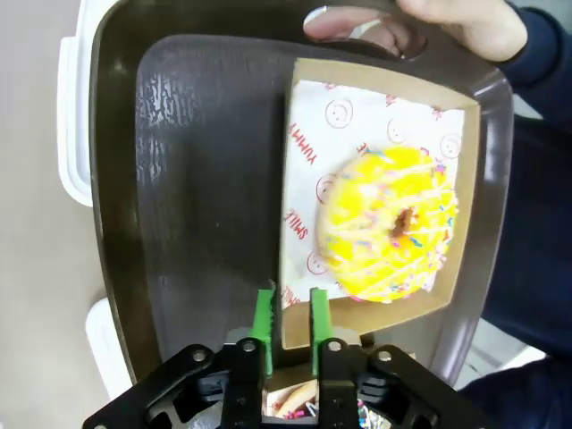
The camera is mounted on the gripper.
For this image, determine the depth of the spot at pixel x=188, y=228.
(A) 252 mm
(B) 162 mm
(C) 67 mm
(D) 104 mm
B
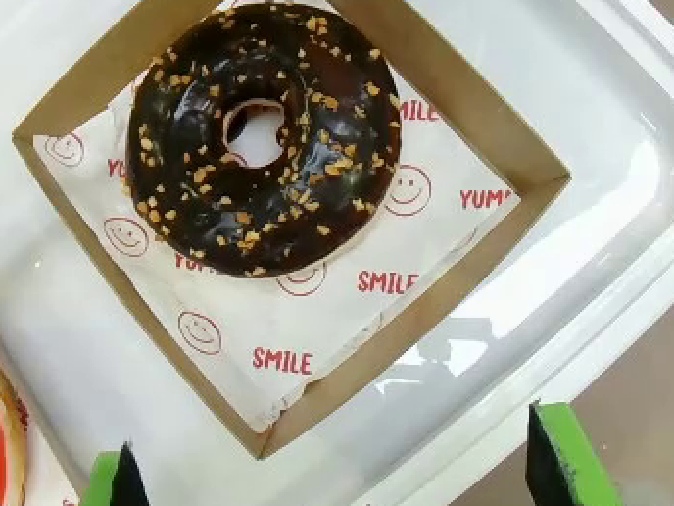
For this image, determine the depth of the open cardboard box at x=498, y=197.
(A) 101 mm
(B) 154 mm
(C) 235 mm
C
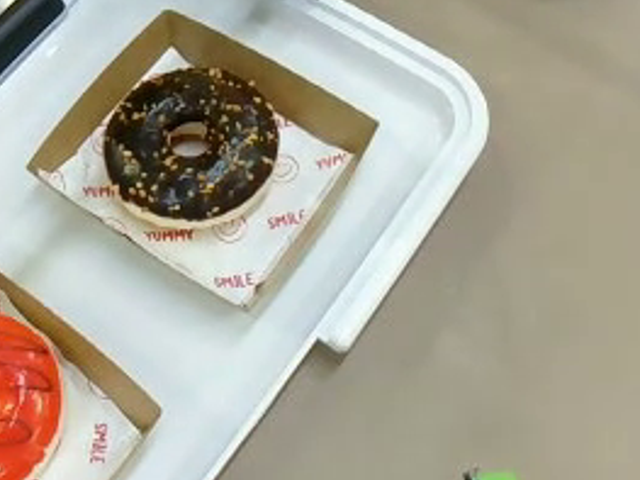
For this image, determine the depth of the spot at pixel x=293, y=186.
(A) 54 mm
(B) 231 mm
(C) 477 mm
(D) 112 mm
C
